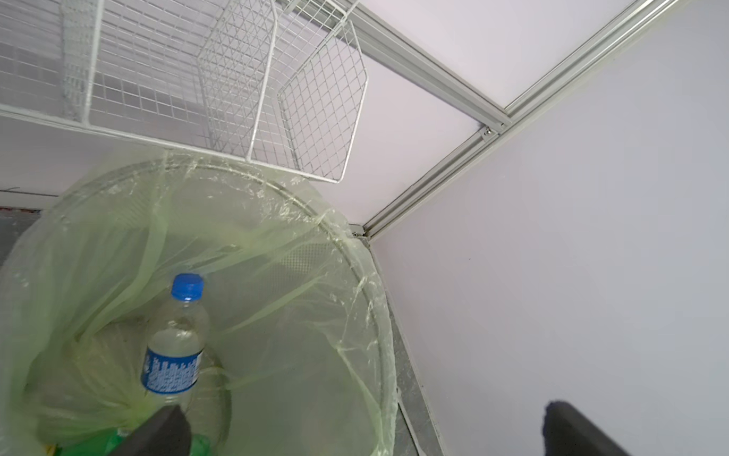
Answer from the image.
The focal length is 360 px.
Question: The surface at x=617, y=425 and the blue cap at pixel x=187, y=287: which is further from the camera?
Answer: The surface at x=617, y=425.

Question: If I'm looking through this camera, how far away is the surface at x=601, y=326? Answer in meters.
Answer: Approx. 0.594 m.

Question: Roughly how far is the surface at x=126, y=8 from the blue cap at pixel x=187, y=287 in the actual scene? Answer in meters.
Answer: Approx. 0.251 m.

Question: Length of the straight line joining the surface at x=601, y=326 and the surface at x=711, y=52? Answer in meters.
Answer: Approx. 0.405 m.

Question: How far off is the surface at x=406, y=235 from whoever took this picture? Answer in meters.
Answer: Approx. 0.835 m.

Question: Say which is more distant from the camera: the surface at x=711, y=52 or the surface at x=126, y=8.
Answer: The surface at x=711, y=52.

